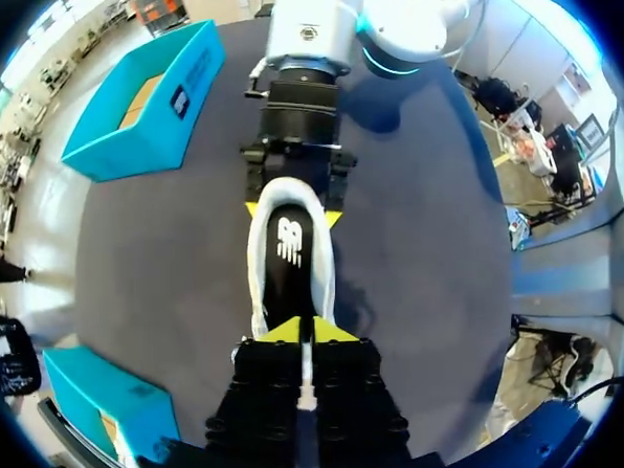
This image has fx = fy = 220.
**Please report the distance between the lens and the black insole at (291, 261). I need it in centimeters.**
26.8 cm

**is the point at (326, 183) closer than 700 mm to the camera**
yes

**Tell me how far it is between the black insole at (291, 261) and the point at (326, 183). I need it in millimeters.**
137 mm

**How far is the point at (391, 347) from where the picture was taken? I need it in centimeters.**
28.0 cm

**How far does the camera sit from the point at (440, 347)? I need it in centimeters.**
27.8 cm

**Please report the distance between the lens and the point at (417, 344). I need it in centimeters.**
28.0 cm

